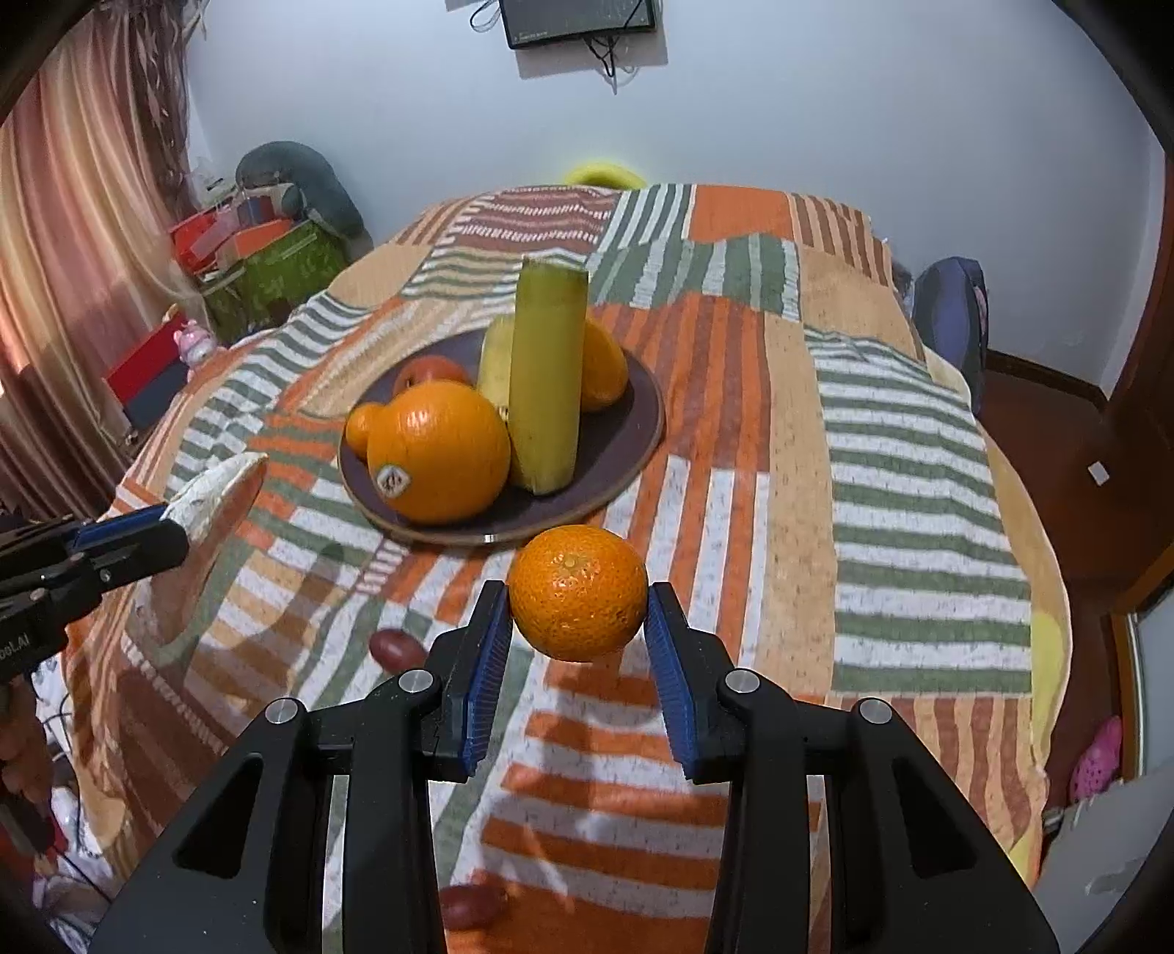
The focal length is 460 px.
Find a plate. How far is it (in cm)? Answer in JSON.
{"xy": [617, 439], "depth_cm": 24.5}
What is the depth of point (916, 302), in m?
0.937
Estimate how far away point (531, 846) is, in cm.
12.5
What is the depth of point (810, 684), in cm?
15.2
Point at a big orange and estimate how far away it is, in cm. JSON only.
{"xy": [577, 581], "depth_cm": 10.5}
